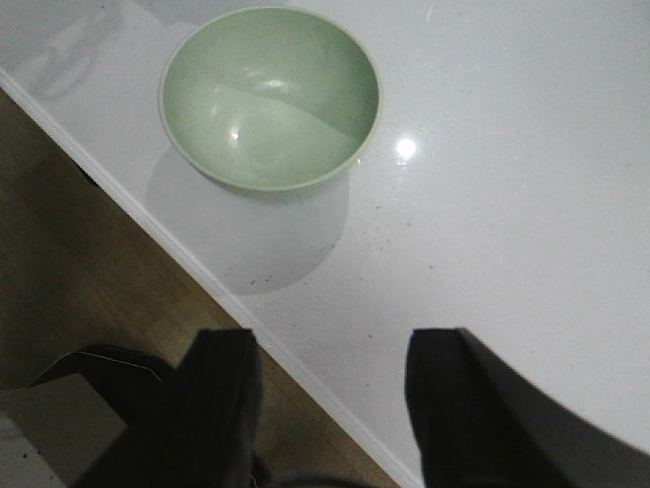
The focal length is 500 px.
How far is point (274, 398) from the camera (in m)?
1.012
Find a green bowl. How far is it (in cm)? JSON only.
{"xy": [269, 97], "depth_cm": 35.2}
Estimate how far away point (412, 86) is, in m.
0.387
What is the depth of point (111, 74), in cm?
37.6
